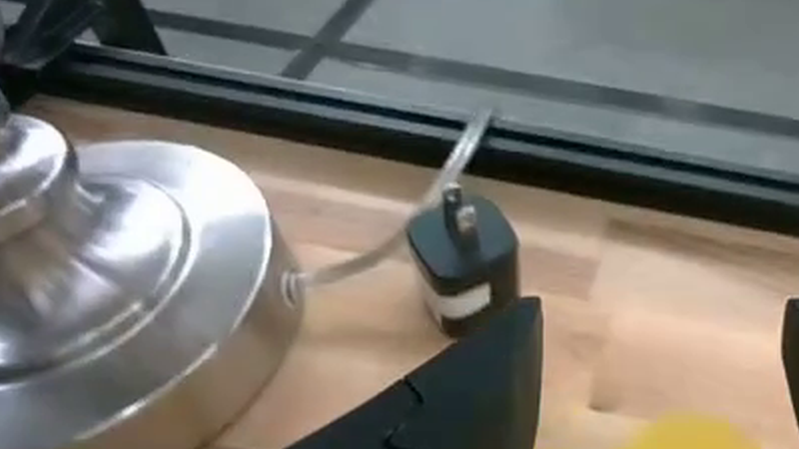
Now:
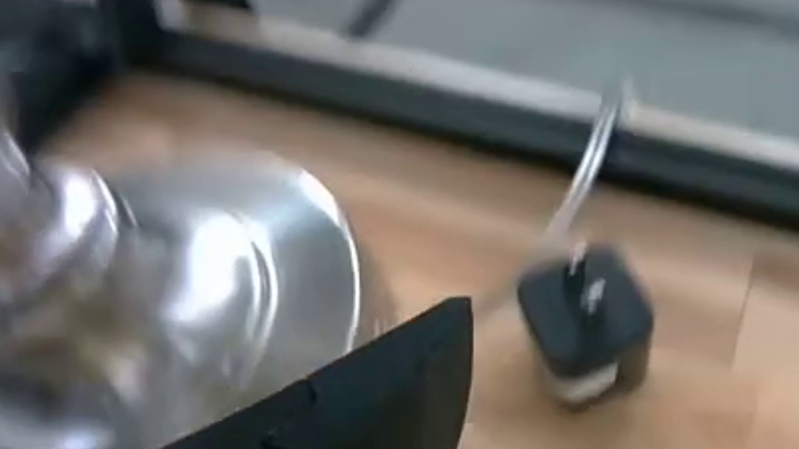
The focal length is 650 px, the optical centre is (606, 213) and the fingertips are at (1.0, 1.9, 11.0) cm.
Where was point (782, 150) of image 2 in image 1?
[639, 142]
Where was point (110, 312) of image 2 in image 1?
[43, 238]
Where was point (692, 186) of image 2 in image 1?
[554, 164]
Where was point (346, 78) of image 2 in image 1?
[253, 91]
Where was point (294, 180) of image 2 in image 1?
[214, 162]
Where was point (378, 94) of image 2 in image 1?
[287, 103]
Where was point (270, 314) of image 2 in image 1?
[189, 260]
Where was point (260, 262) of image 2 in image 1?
[184, 220]
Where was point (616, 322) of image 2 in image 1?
[486, 240]
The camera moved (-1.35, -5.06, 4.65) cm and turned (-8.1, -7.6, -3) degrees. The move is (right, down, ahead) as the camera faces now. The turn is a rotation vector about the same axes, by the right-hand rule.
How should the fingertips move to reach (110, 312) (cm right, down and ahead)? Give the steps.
Match in image 1: (43, 238)
Lens distortion: small
Corrected for the turn = (43, 238) rotated by (8.1, 7.6, 3) degrees = (178, 123)
Disparity in y = 123 − 312 = -189 px
Pixels from centre = 123 − 213 = -90 px
Depth = (focal length × move down − pixels from centre × move ahead) ÷ disparity = (650 × (-5.06) − (-90) × 4.65) ÷ (-189) = (-3289 − (-418.5)) ÷ (-189) = -2870.5 ÷ (-189) = 15.2 cm
Right of the camera ≈ -11.8 cm
Down from the camera ≈ 2.3 cm
Offset = (right, down, depth) − fingertips = (-11.8, 2.3, 15.2) − (1.0, 1.9, 11.0) = (-12.8, 0.4, 4.2) cm
If I closed now, would that point be between the fingertips? no
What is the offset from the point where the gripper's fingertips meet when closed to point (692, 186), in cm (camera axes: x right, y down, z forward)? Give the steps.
Match in image 1: (554, 164)
Lens distortion: small
Corrected for the turn = (554, 164) rotated by (8.1, 7.6, 3) degrees = (645, 70)
Disparity in y = 70 − 186 = -116 px
Pixels from centre = 70 − 213 = -143 px
Depth = (focal length × move down − pixels from centre × move ahead) ÷ disparity = (650 × (-5.06) − (-143) × 4.65) ÷ (-116) = (-3289 − (-664.95)) ÷ (-116) = -2624.05 ÷ (-116) = 22.6 cm
Right of the camera = (x − centre x) × depth ÷ focal length = (692 − 606) × 22.6 ÷ 650 = 3.0 cm
Down from the camera = (y − centre y) × depth ÷ focal length = (186 − 213) × 22.6 ÷ 650 = -0.9 cm
Offset = (right, down, depth) − fingertips = (3.0, -0.9, 22.6) − (1.0, 1.9, 11.0) = (2.0, -2.8, 11.6) cm
If I closed now, would that point be between the fingertips? no
